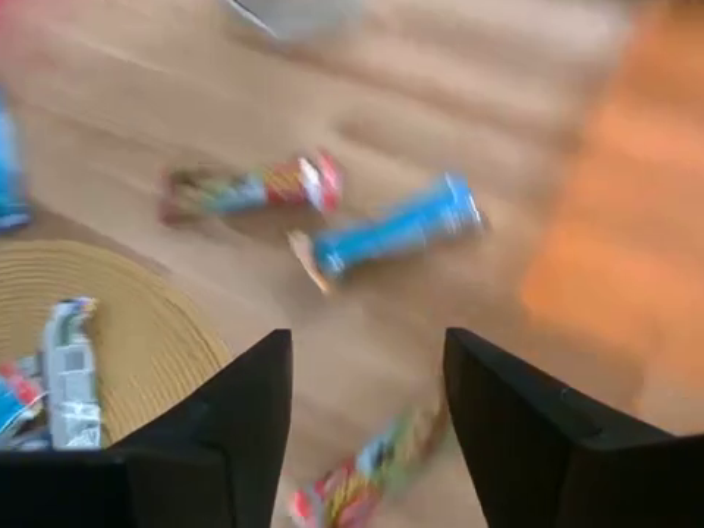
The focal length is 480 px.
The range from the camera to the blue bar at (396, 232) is thirty centimetres.
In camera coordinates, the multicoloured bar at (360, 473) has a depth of twenty-nine centimetres.
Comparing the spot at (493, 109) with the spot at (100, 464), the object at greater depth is the spot at (493, 109).
